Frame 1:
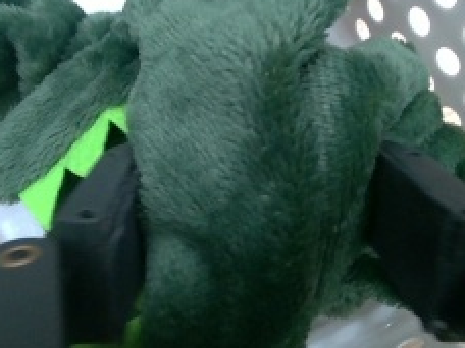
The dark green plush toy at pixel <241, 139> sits 68 millimetres from the camera.
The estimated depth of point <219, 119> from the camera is 68 millimetres.
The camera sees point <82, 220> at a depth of 66 millimetres.
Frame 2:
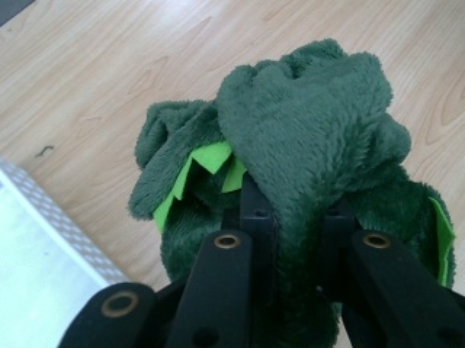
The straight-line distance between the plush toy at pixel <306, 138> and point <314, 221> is 21 millimetres.
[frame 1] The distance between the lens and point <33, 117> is 97 millimetres.
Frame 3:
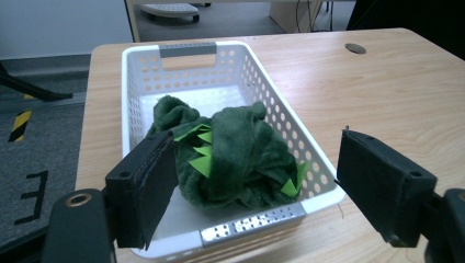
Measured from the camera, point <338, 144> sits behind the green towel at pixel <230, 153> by 144 millimetres.
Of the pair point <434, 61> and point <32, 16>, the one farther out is point <32, 16>.
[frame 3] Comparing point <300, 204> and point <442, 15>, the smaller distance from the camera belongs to point <300, 204>.
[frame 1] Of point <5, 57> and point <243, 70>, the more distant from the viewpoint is point <5, 57>.
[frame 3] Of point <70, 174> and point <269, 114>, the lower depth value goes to point <269, 114>.
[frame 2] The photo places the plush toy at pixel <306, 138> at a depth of 80 millimetres.
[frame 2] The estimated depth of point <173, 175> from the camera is 101 millimetres.
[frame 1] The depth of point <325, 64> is 74 millimetres.
